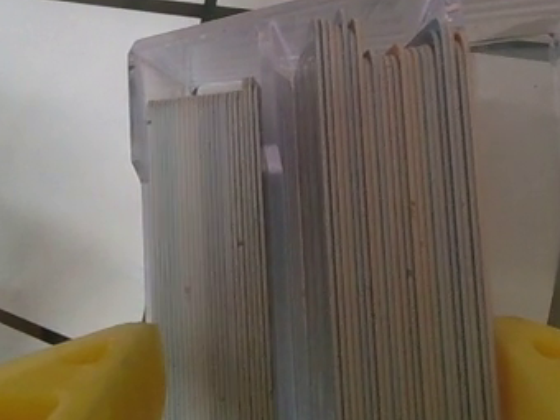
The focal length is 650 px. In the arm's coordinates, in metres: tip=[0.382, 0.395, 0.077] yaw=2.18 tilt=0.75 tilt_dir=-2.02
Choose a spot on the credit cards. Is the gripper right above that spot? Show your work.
Credit cards: pixel (386, 254)
Where the gripper would land: (316, 354)
Error right in the image ≈ 0.014 m
Error up in the image ≈ 0.015 m
Image right, in the arm's axes = (cos(yaw), sin(yaw)) = (cos(2.18), sin(2.18)) = (-0.572, 0.820)
Image up, in the arm's axes = (-sin(yaw), cos(yaw)) = (-0.820, -0.572)
Move = error right × image right + error up × image up = 0.014 × (-0.572, 0.820) + 0.015 × (-0.820, -0.572) = (-0.020, 0.003) m
Goal = tip + move = (0.382, 0.395) + (-0.020, 0.003) = (0.362, 0.398) m
Distance to move = √((-0.020)² + 0.003²) = 0.02022 m
Lined up (within 0.02 m)? 0.02022 ≥ 0.02, so no
